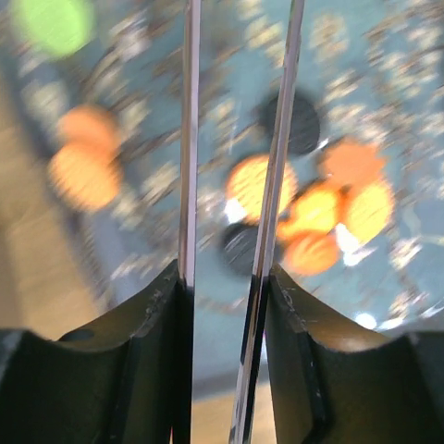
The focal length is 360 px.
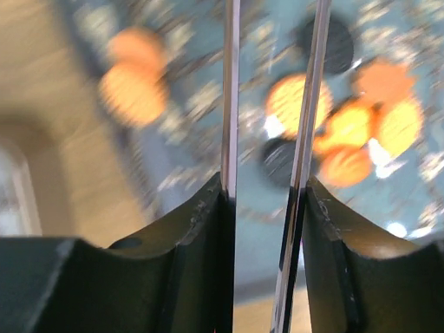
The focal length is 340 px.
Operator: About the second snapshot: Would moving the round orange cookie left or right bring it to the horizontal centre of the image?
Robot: Right.
